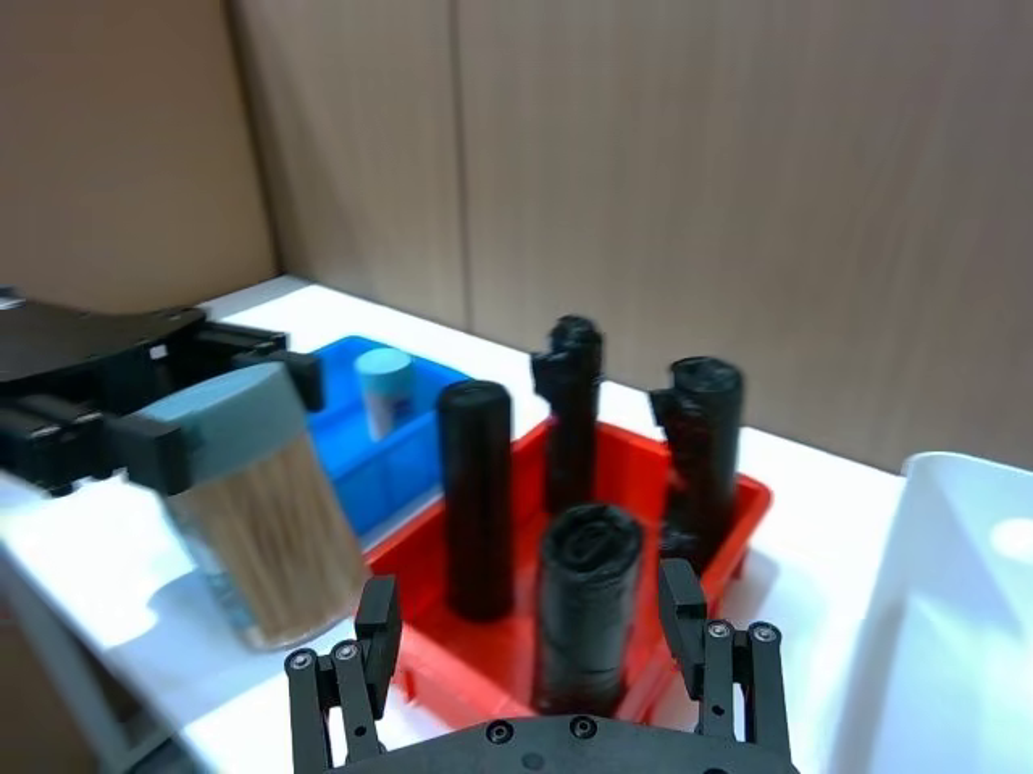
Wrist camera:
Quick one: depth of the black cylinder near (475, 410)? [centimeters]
34.3 cm
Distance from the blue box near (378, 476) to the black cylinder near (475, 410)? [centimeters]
16.4 cm
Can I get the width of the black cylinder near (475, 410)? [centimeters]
3.8 cm
